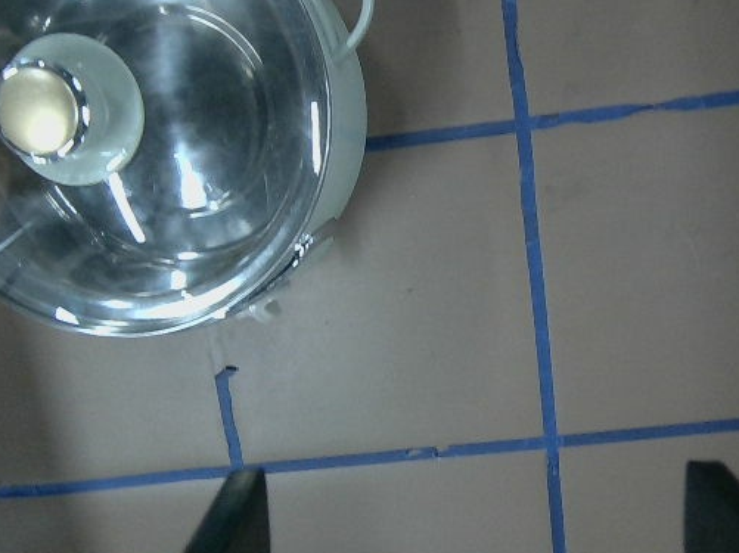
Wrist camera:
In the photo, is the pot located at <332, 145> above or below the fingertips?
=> Above.
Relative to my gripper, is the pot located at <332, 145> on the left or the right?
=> Left.
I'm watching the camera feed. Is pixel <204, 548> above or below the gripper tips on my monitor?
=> Below.
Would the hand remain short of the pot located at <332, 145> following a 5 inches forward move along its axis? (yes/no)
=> Yes.
